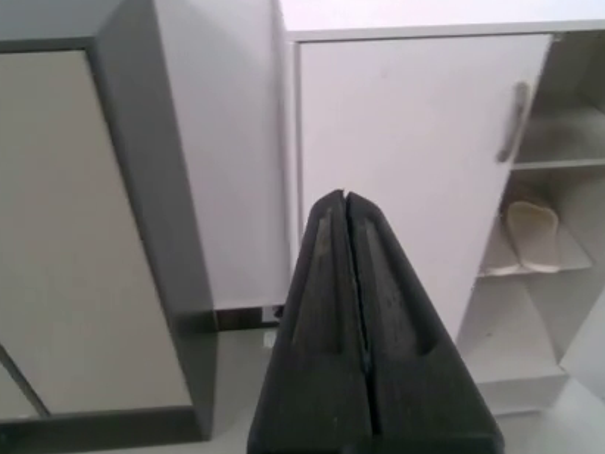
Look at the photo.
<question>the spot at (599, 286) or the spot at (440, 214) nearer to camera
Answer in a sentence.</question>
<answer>Between the spot at (599, 286) and the spot at (440, 214), the one more in the foreground is the spot at (440, 214).</answer>
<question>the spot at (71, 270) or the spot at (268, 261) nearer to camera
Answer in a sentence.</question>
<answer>Between the spot at (71, 270) and the spot at (268, 261), the one more in the foreground is the spot at (71, 270).</answer>
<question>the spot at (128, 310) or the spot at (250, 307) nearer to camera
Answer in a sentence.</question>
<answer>Between the spot at (128, 310) and the spot at (250, 307), the one more in the foreground is the spot at (128, 310).</answer>
